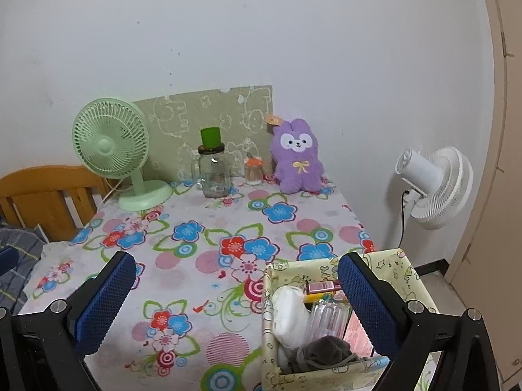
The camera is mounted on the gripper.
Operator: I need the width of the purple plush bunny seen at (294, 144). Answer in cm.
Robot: 11.8 cm
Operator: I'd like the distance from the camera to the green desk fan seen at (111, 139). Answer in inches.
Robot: 20.3 in
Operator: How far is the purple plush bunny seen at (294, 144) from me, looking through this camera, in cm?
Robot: 65.2 cm
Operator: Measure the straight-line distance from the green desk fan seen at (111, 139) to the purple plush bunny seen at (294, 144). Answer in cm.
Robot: 47.2 cm
